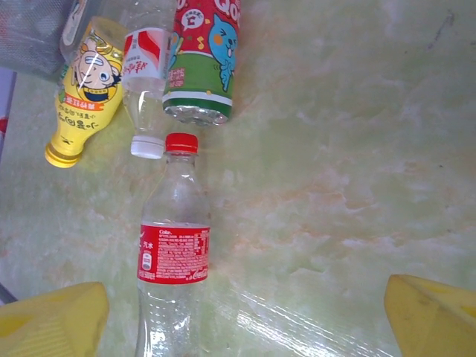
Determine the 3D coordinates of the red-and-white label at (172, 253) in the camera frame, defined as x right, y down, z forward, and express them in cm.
[-5.3, 5.9, 23.0]
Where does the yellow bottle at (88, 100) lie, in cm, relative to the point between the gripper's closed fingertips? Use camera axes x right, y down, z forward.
[-17.8, -12.8, 24.0]
